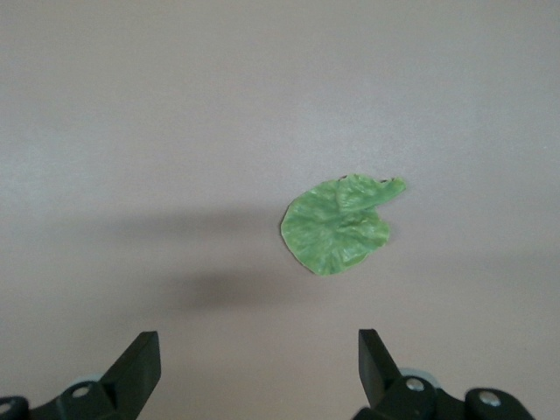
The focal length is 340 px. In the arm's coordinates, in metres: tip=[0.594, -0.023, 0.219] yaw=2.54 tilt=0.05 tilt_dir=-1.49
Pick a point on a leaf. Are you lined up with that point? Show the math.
Leaf: at (331, 227)
Where the gripper would land: (277, 248)
Error right in the image ≈ 0.061 m
Error up in the image ≈ 0.024 m
Image right, in the arm's axes = (cos(yaw), sin(yaw)) = (cos(2.54), sin(2.54)) = (-0.824, 0.566)
Image up, in the arm's axes = (-sin(yaw), cos(yaw)) = (-0.566, -0.824)
Move = error right * image right + error up * image up = 0.061 * (-0.824, 0.566) + 0.024 * (-0.566, -0.824) = (-0.064, 0.015) m
Goal = tip + move = (0.594, -0.023) + (-0.064, 0.015) = (0.530, -0.008) m
Length of the move = sqrt((-0.064)^2 + 0.015^2) = 0.066 m
Lined up (within 0.02 m)? 0.066 >= 0.02, so no
